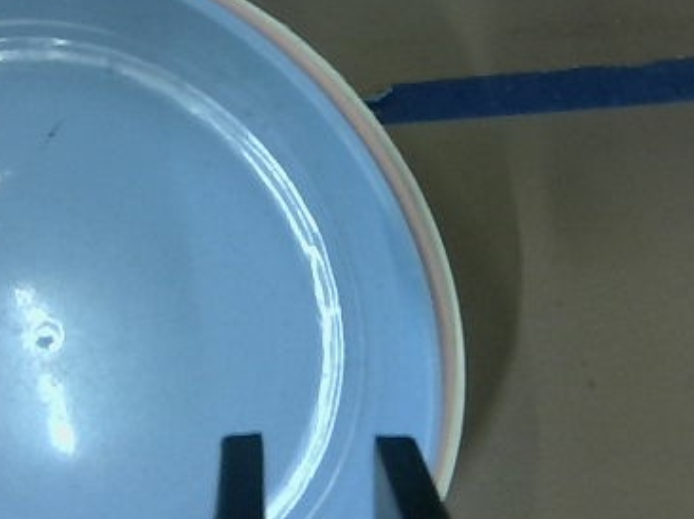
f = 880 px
Give me the in-plane correction for aiming the gripper at the light blue plate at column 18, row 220. (Unit: centimeters) Round it. Answer in a sentence.
Centering the claw on the light blue plate means moving it 8 cm left and 4 cm up.

Estimate how far from the lens the light blue plate is. (Unit: centimeters) Round it. Answer in a sentence.
The distance between the camera and the light blue plate comes out to 24 cm.

